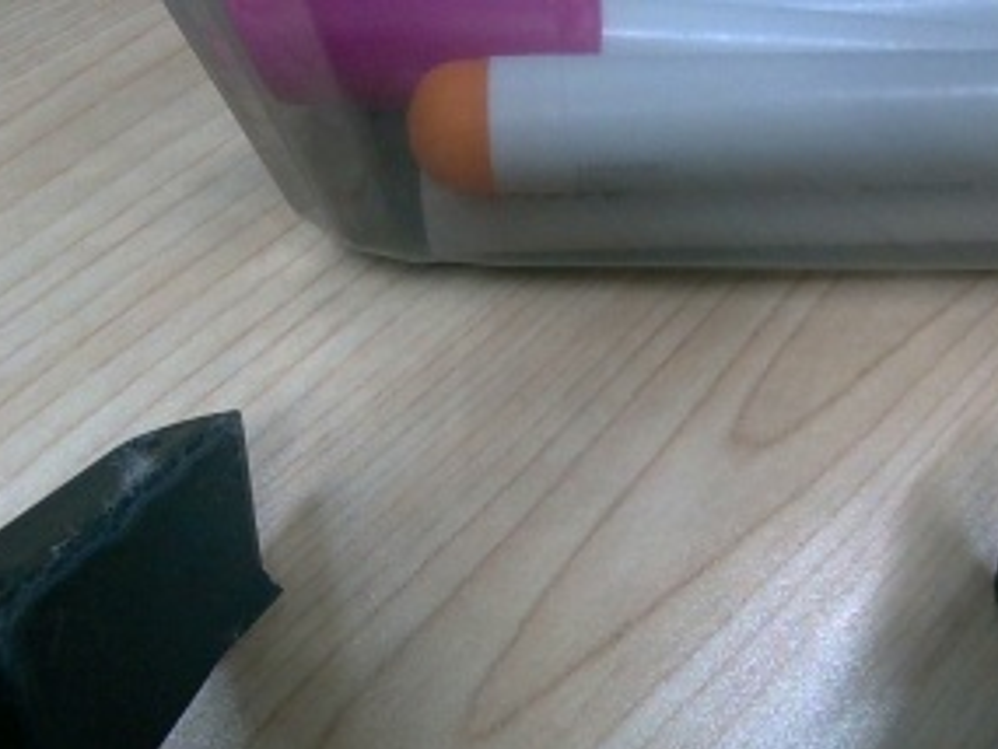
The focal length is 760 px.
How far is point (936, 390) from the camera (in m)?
0.109
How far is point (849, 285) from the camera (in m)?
0.116
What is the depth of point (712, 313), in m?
0.114
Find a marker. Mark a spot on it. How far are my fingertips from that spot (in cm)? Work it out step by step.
Where the fingertips would meet: at (621, 471), depth ≈ 11.4 cm
Marker: at (548, 124), depth ≈ 8.9 cm
Ahead = object depth - fingertip depth = 8.9 - 11.4 = -2.5 cm
Right of the fingertips ≈ -1.1 cm
Down from the fingertips ≈ -4.2 cm
Distance = sqrt(ahead^2 + right^2 + down^2) = sqrt((-2.5)^2 + (-1.1)^2 + (-4.2)^2) = 5.0 cm
